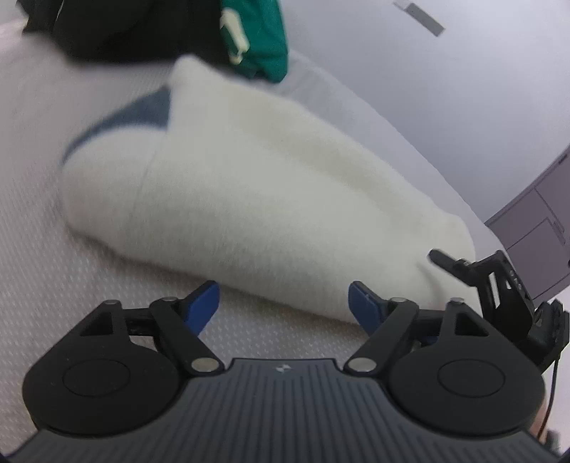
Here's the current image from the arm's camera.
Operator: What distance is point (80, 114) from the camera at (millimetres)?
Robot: 187 mm
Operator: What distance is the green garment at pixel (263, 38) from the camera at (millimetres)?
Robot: 390 mm
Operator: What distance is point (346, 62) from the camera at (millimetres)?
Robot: 1340 mm
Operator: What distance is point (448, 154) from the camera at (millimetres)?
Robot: 1396 mm
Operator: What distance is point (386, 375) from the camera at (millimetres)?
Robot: 61 mm
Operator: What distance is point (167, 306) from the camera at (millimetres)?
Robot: 90 mm
